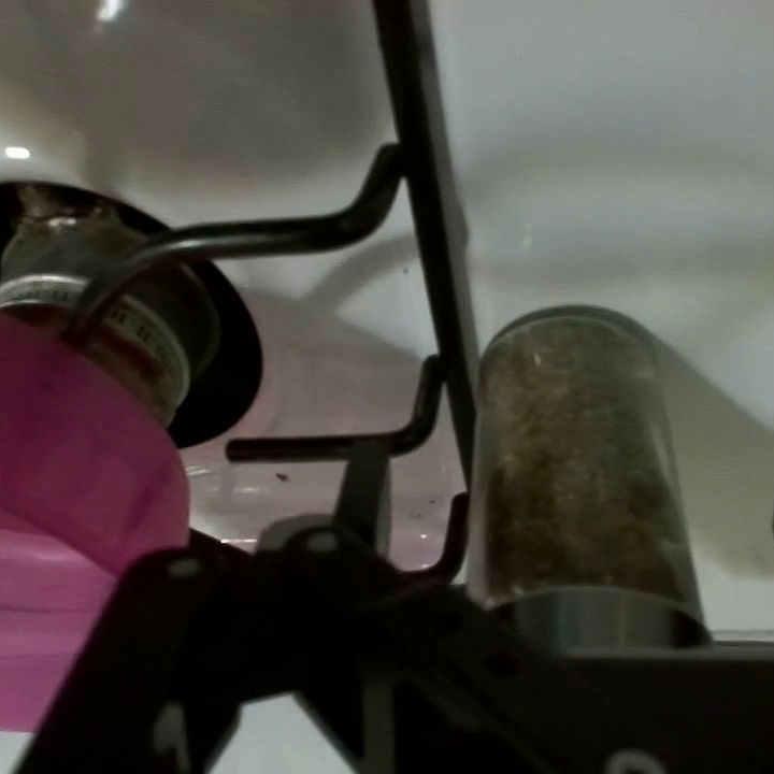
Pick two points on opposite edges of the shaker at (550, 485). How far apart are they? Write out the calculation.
True size ~ 4.1 cm
Opposite edges: (472, 499), (674, 465)
Size in pixels = sqrt((674 - 472)**2 + (499 - 465)**2) = 205 px
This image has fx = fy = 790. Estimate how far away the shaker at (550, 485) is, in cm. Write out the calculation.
Depth = focal length * true size / size in pixels = 790 * 4.1 / 205 = 15.8 cm
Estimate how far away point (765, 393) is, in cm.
20.3
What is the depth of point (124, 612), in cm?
10.0
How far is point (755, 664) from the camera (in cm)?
9.4
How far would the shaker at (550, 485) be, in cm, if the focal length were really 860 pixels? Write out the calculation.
Depth = focal length * true size / size in pixels = 860 * 4.1 / 205 = 17.2 cm
